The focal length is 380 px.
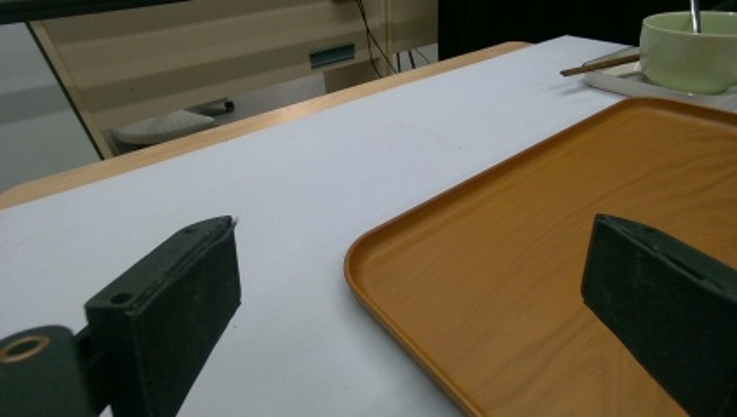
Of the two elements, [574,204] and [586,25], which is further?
[586,25]

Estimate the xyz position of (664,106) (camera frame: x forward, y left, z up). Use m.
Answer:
(0.365, -0.289, 0.100)

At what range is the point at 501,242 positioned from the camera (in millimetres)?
231

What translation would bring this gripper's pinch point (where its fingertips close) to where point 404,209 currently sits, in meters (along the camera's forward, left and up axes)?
(0.156, -0.015, 0.007)

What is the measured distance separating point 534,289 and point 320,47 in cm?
145.6

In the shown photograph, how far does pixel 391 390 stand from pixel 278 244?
122mm

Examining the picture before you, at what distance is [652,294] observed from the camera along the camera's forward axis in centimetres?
7.4

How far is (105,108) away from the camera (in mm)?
1155

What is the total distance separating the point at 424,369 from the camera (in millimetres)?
163

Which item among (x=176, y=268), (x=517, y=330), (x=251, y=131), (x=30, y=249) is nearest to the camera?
(x=176, y=268)

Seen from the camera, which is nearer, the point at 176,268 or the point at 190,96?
the point at 176,268

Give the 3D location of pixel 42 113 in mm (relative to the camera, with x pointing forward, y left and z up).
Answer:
(1041, 908, 264)

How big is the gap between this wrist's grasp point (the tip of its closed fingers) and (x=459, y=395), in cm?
8.1

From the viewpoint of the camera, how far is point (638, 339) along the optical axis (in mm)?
78

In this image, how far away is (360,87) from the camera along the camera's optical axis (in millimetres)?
540

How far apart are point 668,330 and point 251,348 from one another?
0.551ft

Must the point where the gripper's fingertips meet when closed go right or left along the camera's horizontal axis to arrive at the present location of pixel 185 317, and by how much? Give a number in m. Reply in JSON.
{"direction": "left", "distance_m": 0.044}

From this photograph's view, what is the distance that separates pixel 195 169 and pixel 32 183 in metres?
0.181

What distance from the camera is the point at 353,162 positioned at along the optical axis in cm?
32.8

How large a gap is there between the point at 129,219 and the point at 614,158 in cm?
38.0

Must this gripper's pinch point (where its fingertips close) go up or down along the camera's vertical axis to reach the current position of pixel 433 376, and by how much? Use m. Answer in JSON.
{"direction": "down", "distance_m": 0.064}

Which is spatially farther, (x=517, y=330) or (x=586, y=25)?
(x=586, y=25)

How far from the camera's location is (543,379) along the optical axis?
161mm

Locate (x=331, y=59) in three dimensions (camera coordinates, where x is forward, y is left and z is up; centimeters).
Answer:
(151.9, 15.4, 60.0)

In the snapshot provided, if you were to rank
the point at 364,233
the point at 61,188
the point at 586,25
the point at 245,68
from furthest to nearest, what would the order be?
the point at 245,68 > the point at 586,25 > the point at 61,188 > the point at 364,233

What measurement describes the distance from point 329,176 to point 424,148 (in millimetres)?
93

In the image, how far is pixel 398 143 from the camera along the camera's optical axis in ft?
1.161
